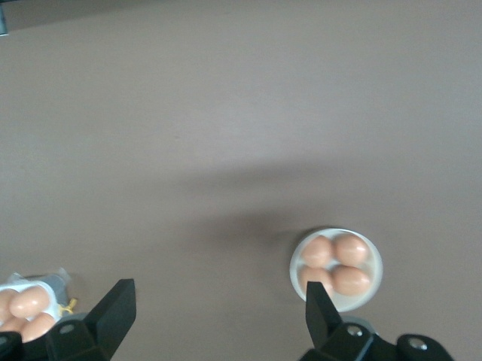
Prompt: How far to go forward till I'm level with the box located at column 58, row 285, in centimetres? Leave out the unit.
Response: 27.6

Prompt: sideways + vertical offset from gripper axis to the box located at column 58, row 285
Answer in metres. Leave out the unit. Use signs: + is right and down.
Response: (-0.275, 0.135)

